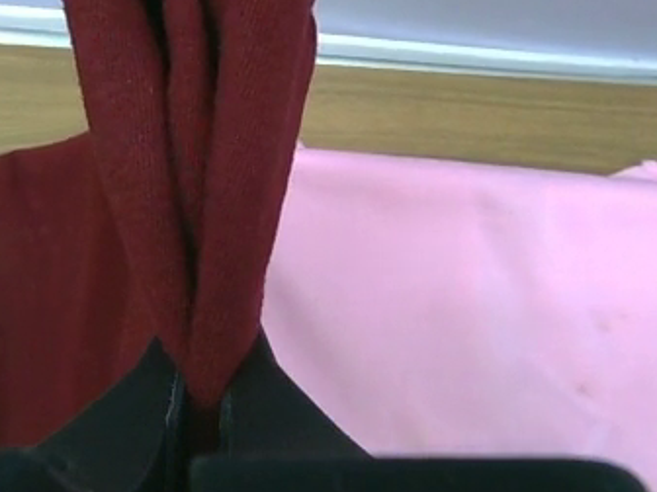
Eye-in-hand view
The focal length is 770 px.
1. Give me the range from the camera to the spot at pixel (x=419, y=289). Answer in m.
About 0.329m from the camera.
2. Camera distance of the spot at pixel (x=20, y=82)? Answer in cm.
32.7cm, roughly.
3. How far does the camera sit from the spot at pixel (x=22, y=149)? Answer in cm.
The depth is 32.0cm.
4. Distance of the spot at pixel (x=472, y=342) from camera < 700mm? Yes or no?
yes
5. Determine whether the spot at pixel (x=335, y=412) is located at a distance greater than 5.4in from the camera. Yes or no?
yes
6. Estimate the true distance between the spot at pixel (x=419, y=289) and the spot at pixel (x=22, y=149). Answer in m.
Approximately 0.181m.
